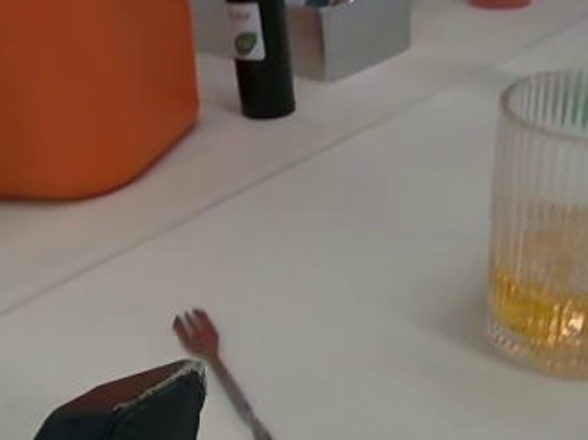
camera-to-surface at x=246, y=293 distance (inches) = 13
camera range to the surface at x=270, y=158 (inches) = 18
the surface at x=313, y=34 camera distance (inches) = 22
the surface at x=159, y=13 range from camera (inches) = 17
